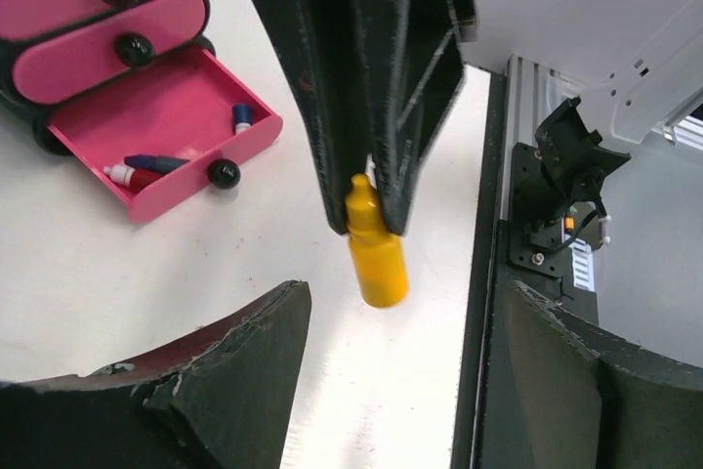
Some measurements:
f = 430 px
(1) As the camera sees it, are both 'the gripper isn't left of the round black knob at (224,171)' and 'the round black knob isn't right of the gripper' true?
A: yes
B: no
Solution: A
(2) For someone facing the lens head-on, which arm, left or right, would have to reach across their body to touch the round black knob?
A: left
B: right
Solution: A
